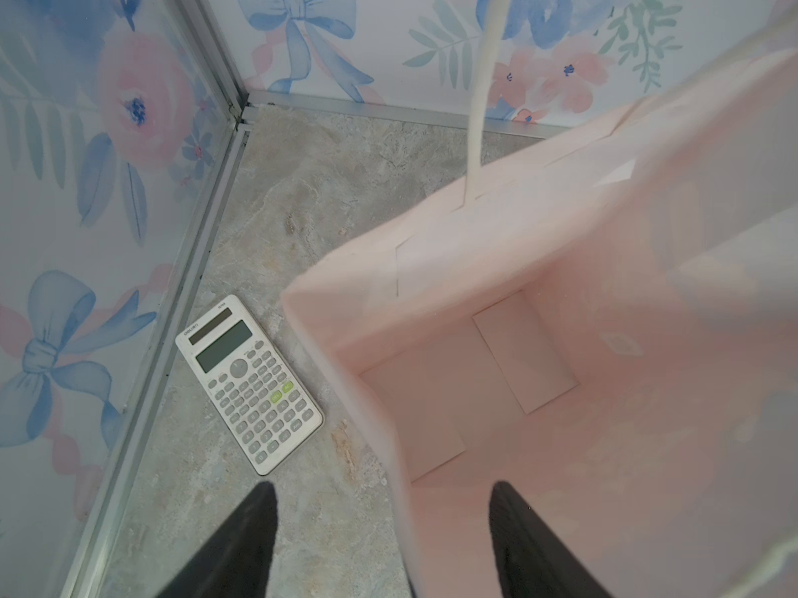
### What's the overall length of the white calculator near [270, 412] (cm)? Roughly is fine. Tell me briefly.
17 cm end to end.

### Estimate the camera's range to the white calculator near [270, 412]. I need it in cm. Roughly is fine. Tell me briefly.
Approximately 33 cm.

